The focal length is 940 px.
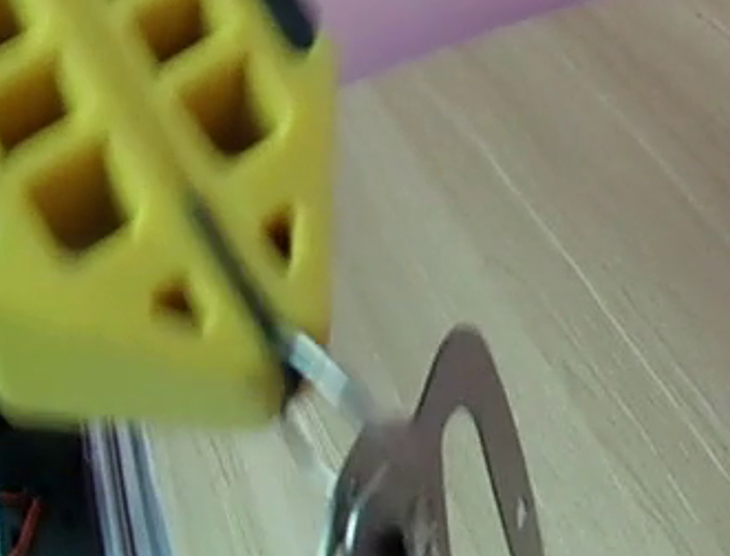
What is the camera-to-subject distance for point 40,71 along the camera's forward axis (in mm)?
92

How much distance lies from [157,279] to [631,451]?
39.2 centimetres

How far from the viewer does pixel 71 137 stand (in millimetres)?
91

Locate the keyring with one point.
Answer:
[391,526]

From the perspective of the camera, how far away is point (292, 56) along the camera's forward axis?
0.339ft

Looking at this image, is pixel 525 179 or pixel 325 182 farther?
pixel 525 179

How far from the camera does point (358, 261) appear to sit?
0.591 m

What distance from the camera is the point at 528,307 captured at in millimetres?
526

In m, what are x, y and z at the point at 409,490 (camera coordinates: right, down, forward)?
(0.004, 0.023, 0.097)

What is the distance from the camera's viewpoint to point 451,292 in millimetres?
550

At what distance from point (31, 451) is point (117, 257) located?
0.462m

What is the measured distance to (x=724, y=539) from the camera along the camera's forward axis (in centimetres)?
39.4

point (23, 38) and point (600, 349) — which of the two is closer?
point (23, 38)

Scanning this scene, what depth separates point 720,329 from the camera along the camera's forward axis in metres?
0.479

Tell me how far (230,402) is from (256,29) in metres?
0.041

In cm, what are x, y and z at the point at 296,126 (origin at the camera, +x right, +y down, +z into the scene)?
(-0.8, -1.7, 10.2)

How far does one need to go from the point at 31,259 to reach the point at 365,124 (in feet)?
2.035

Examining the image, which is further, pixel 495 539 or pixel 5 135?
pixel 495 539
